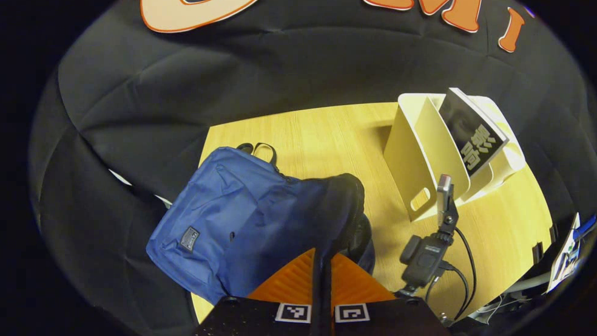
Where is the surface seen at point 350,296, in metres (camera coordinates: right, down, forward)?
(0.025, 0.073, 0.075)

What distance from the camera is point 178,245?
23.7 cm

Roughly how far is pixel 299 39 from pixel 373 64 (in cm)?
20.6

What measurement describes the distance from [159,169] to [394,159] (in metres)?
0.73

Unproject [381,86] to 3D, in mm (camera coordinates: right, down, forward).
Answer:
(239, -275, 487)

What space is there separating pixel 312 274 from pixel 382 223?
32.7 centimetres

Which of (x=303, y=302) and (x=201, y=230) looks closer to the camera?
(x=303, y=302)

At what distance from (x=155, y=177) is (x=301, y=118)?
56.9 centimetres

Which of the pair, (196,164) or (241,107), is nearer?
(241,107)

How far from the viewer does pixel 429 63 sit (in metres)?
0.38

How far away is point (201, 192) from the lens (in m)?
0.31

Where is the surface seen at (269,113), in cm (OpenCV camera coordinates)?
(-9.0, -18.7, 56.3)

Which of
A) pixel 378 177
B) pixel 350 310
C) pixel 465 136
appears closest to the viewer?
pixel 350 310

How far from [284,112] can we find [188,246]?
18.85 inches

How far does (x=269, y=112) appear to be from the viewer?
1.839 ft

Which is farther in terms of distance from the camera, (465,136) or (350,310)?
(465,136)

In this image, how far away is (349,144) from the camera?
1.657 feet

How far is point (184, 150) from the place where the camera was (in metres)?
0.59

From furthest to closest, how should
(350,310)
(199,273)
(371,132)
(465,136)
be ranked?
(371,132) > (465,136) > (199,273) > (350,310)

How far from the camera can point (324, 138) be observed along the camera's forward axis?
52.4 centimetres

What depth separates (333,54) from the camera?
0.38 metres

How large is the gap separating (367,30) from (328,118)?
31.7 centimetres

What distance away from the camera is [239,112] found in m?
0.54
